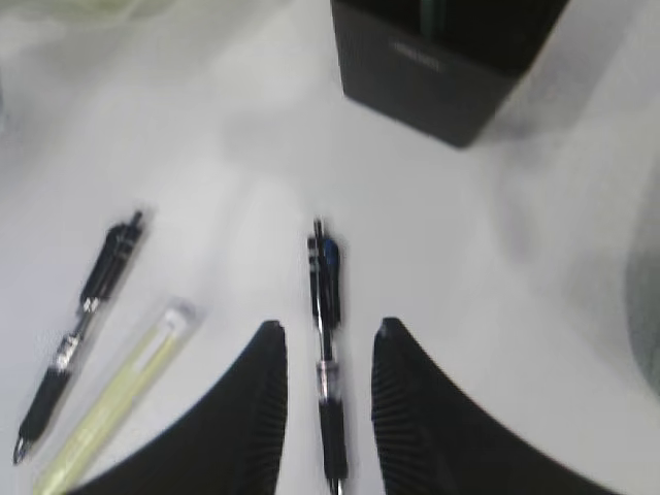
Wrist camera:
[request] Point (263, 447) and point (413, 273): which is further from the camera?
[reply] point (413, 273)
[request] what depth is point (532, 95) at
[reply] 10.4 inches
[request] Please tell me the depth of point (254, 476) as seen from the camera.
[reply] 2.9 inches
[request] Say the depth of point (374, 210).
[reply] 10.4 inches
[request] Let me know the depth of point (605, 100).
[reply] 10.2 inches
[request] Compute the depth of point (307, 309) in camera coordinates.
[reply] 10.2 inches
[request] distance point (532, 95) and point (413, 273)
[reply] 4.4 inches
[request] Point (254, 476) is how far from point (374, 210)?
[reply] 7.7 inches
